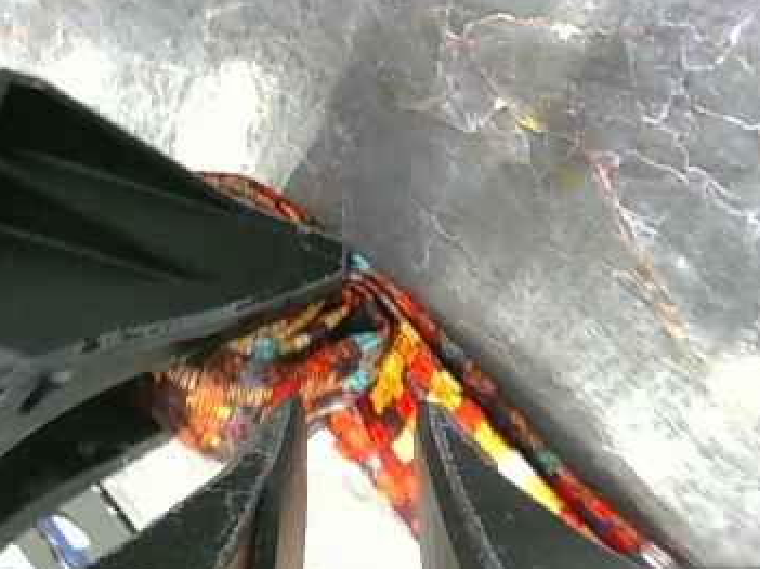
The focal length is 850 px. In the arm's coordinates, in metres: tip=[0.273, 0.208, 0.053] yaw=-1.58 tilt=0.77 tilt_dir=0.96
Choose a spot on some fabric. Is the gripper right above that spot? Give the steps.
Fabric: pixel (364, 355)
Going straight down, the gripper lands at: (492, 329)
Offset right in the image: about -0.023 m
Offset up in the image: about -0.008 m
Image right, in the arm's axes = (cos(yaw), sin(yaw)) = (cos(-1.58), sin(-1.58)) = (-0.009, -1.000)
Image up, in the arm's axes = (-sin(yaw), cos(yaw)) = (1.000, -0.009)
Move = offset right * image right + offset up * image up = -0.023 * (-0.009, -1.000) + (-0.008) * (1.000, -0.009) = (-0.008, 0.023) m
New position = tip + move = (0.273, 0.208) + (-0.008, 0.023) = (0.265, 0.231) m
Length of the move = sqrt((-0.008)^2 + 0.023^2) = 0.024 m
Lined up (within 0.02 m)? 0.024 >= 0.02, so no
